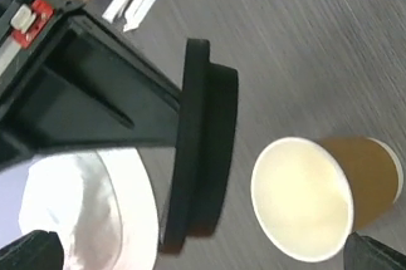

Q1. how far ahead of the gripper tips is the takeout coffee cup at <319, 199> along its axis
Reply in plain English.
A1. It's 4.7 inches.

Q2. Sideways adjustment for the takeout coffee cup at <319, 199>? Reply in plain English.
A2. About 2.9 inches right.

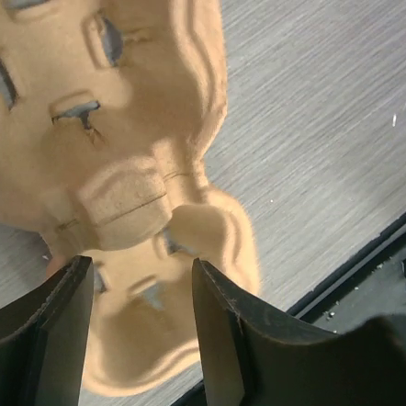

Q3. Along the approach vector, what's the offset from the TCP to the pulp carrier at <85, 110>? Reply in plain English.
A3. The pulp carrier at <85, 110>: 1.9 inches.

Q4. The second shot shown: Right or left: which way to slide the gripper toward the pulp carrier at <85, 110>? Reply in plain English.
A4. Going by the photo, left.

